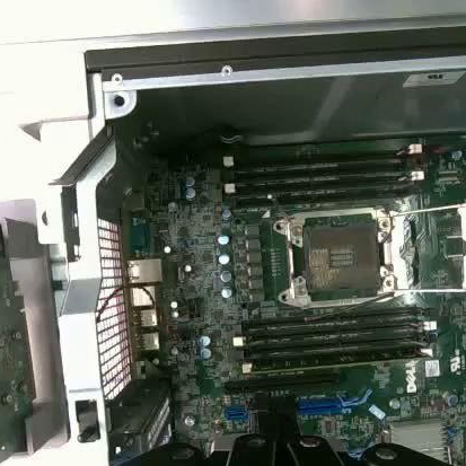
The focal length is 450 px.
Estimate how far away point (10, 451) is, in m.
0.313
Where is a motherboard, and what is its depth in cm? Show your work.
Position in the image: (341, 277)
Opposite edges: (317, 144), (329, 436)
Apparent size = sqrt((329 - 317)^2 + (436 - 144)^2) = 292 px
Actual size ≈ 23.3 cm
Depth = focal length * actual size / apparent size = 450 * 23.3 / 292 = 35.9 cm
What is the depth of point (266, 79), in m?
0.202
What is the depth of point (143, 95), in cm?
20.9
